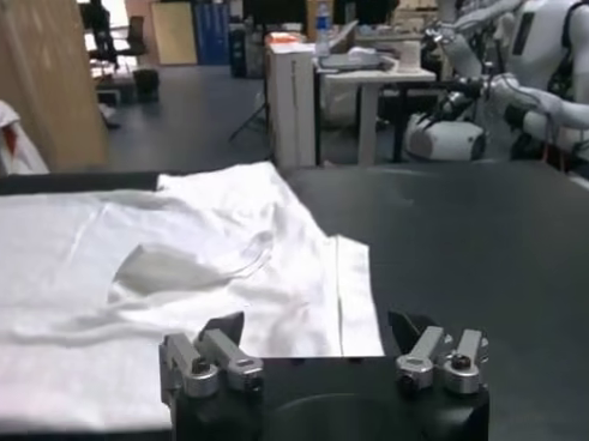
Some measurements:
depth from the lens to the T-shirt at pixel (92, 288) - 34.9 centimeters
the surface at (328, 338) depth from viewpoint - 28.8 centimeters
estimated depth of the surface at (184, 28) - 666.7 centimeters
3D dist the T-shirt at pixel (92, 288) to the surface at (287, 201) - 23.5 centimeters
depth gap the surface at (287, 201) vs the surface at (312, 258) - 10.9 centimeters
